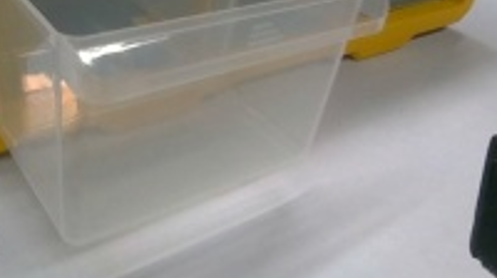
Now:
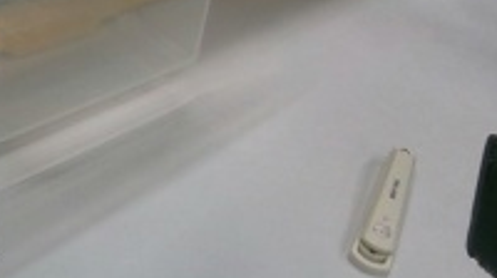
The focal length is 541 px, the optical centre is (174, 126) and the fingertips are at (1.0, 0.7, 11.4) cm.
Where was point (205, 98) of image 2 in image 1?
[314, 194]
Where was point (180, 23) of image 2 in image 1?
[291, 112]
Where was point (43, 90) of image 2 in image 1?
[135, 188]
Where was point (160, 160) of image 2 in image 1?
[260, 270]
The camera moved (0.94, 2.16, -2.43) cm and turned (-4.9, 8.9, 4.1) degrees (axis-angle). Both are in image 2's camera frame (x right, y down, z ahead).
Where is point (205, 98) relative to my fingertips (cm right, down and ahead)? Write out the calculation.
Same point in image 1: (314, 194)
Lens distortion: small
With the camera's turn undone = (314, 194) rotated by (4.9, -8.9, -4.1) degrees = (229, 139)
Parallax in y = 139 - 98 = 41 px
Pixels from centre = 139 - 126 = 13 px
Depth = (focal length × move down - pixels from centre × move ahead) / parallax = (541 × 2.16 - 13 × (-2.43)) / 41 = (1168.56 - (-31.59)) / 41 = 1200.15 / 41 = 29.3 cm
Right of the camera = (x - centre x) × depth / focal length = (205 - 174) × 29.3 / 541 = 1.7 cm
Down from the camera = (y - centre y) × depth / focal length = (98 - 126) × 29.3 / 541 = -1.5 cm
From the fingertips = (right, down, depth) - fingertips = (1.7, -1.5, 29.3) - (1.0, 0.7, 11.4) = (0.7, -2.2, 17.9) cm
Would the fingertips close on that exact spot? no
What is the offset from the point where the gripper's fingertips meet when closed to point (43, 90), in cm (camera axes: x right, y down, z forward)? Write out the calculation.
Same point in image 1: (135, 188)
Lens distortion: small
With the camera's turn undone = (135, 188) rotated by (4.9, -8.9, -4.1) degrees = (52, 148)
Parallax in y = 148 - 90 = 58 px
Pixels from centre = 148 - 126 = 22 px
Depth = (focal length × move down - pixels from centre × move ahead) / parallax = (541 × 2.16 - 22 × (-2.43)) / 58 = (1168.56 - (-53.46)) / 58 = 1222.02 / 58 = 21.1 cm
Right of the camera = (x - centre x) × depth / focal length = (43 - 174) × 21.1 / 541 = -5.1 cm
Down from the camera = (y - centre y) × depth / focal length = (90 - 126) × 21.1 / 541 = -1.4 cm
From the fingertips = (right, down, depth) - fingertips = (-5.1, -1.4, 21.1) - (1.0, 0.7, 11.4) = (-6.1, -2.1, 9.7) cm
Would the fingertips close on that exact spot? no
